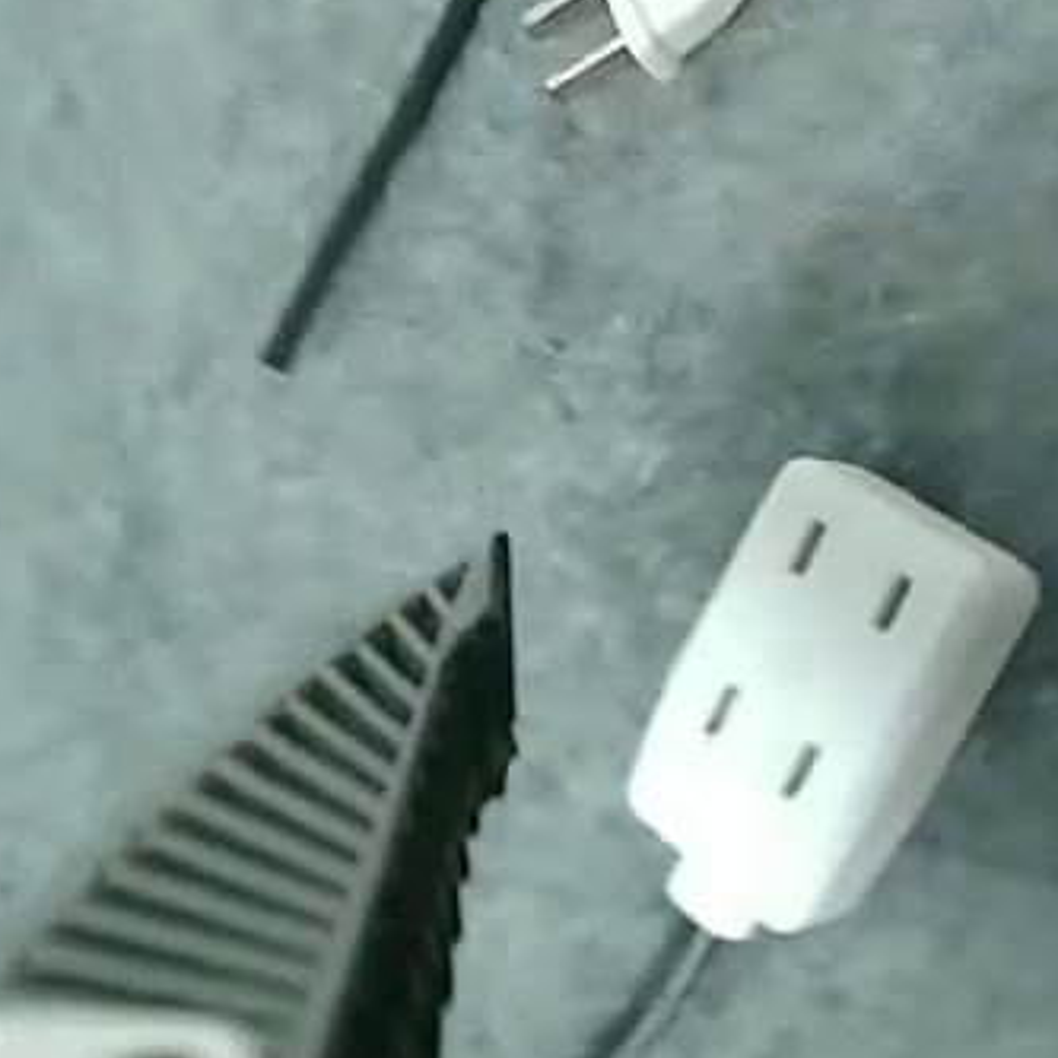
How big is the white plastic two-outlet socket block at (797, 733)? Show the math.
Real span ~ 5.6 cm
Edge pixels: (692, 917), (927, 509)
Apparent span = sqrt((927 - 692)**2 + (917 - 509)**2) = 471 px
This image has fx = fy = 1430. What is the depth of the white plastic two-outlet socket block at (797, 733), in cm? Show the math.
Depth = focal length * real span / apparent span = 1430 * 5.6 / 471 = 17.0 cm
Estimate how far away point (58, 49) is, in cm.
29.4
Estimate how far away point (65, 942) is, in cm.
8.2
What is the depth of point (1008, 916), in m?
0.170
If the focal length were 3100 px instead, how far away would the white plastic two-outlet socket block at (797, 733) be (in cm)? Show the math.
Depth = focal length * real span / apparent span = 3100 * 5.6 / 471 = 36.9 cm
